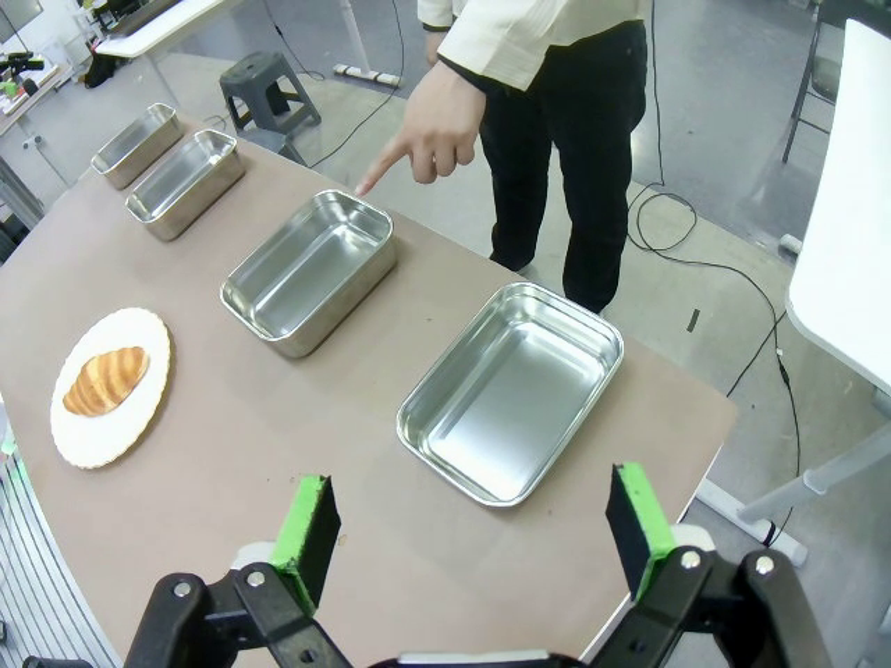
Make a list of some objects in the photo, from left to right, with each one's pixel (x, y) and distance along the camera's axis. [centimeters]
white plate: [98, 441], 49.2 cm
croissant: [106, 380], 50.0 cm
rectangular metal tray: [123, 159], 72.6 cm
white table: [184, 17], 137.3 cm
rectangular metal tray: [198, 173], 72.7 cm
gray plastic stool: [252, 80], 182.8 cm
gray plastic stool: [277, 142], 147.8 cm
rectangular metal tray: [301, 283], 56.4 cm
rectangular metal tray: [499, 407], 45.4 cm
white table: [838, 299], 44.3 cm

